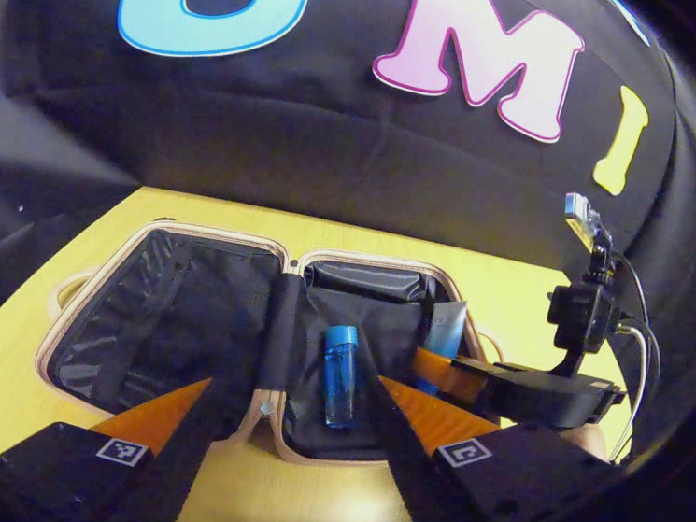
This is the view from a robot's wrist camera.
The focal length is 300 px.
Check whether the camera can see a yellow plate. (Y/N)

N

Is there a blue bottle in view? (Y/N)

Y

